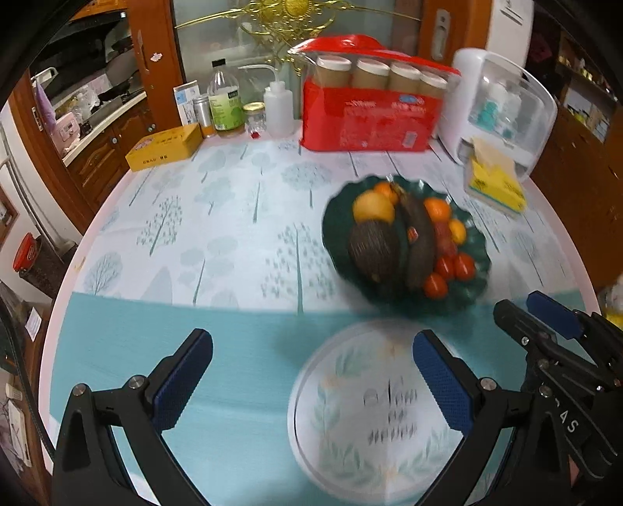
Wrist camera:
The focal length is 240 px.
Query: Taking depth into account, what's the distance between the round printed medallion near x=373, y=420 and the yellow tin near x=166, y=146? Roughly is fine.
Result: 60 centimeters
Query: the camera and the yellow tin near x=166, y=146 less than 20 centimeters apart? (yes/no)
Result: no
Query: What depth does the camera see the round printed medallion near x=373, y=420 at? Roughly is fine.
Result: 19 centimeters
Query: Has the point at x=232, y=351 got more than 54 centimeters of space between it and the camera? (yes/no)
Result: no
